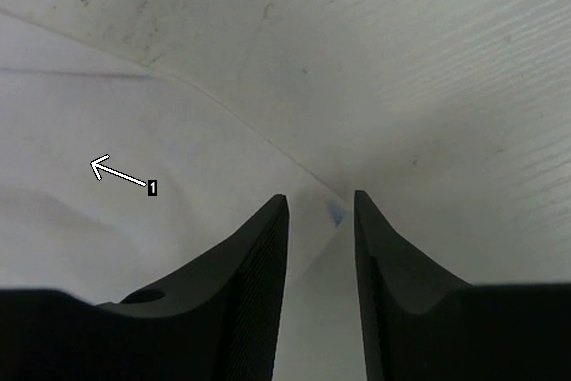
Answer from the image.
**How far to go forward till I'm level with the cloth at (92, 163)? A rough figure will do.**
Roughly 3 centimetres.

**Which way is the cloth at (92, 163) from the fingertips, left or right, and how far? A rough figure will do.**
Left: 9 centimetres.

